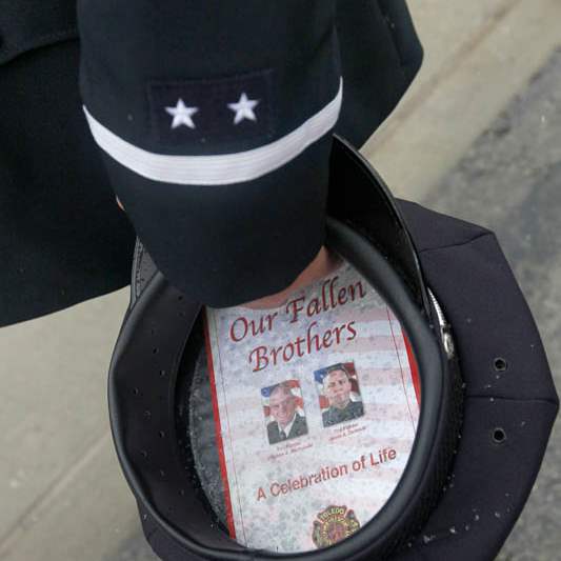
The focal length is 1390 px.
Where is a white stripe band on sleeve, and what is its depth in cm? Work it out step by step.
Pixel: (221, 161)
Edge pixels: (114, 159), (333, 125)
Span in pixels = √((333 − 114)² + (159 − 125)²) = 222 px
True span ≈ 13.0 cm
Depth = focal length × true span ÷ span in pixels = 1390 × 13.0 ÷ 222 = 81.4 cm
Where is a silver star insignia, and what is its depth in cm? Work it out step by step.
Pixel: (182, 115)
Edge pixels: (165, 107), (194, 123)
Span in pixels = √((194 − 165)² + (123 − 107)²) = 33 px
True span ≈ 1.9 cm
Depth = focal length × true span ÷ span in pixels = 1390 × 1.9 ÷ 33 = 80.0 cm
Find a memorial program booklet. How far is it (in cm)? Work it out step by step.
Pixel: (311, 412)
Edge pixels: (289, 551), (342, 262)
Span in pixels = √((342 − 289)² + (551 − 262)²) = 294 px
True span ≈ 21.9 cm
Depth = focal length × true span ÷ span in pixels = 1390 × 21.9 ÷ 294 = 103.5 cm
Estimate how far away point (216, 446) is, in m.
1.060
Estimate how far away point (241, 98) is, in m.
0.788
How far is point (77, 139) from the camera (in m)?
1.013
